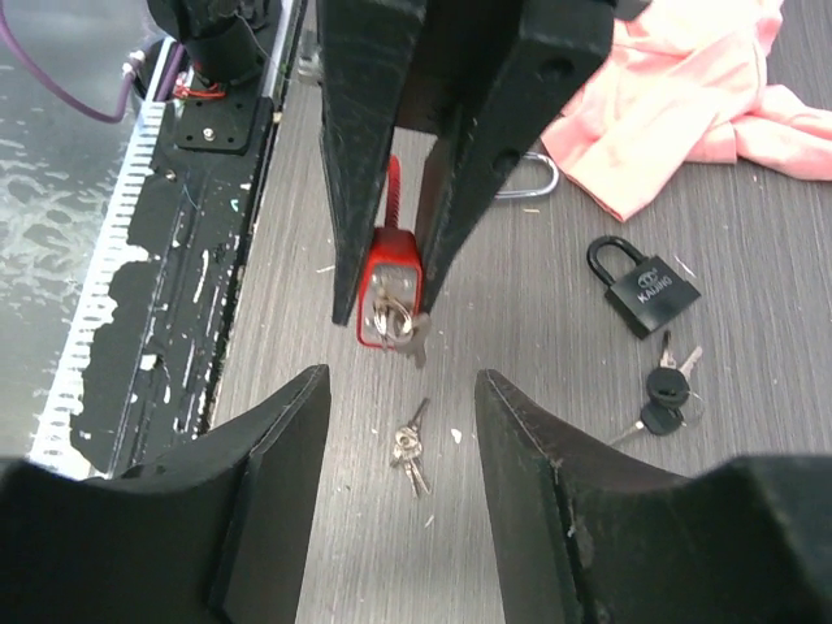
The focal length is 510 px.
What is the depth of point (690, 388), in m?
0.40
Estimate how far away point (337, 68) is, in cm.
12.0
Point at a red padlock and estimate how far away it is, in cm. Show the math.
Location: (394, 263)
Opposite edges: (371, 249), (418, 257)
Apparent size = √((418 - 371)² + (257 - 249)²) = 48 px
Physical size ≈ 1.7 cm
Distance from the camera = focal length × physical size / apparent size = 510 × 1.7 / 48 = 18.1 cm
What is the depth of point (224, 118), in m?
0.49
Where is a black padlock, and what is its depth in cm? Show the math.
Location: (651, 295)
Opposite edges: (595, 240), (673, 318)
Apparent size = √((673 - 595)² + (318 - 240)²) = 110 px
Physical size ≈ 9.0 cm
Distance from the camera = focal length × physical size / apparent size = 510 × 9.0 / 110 = 41.7 cm
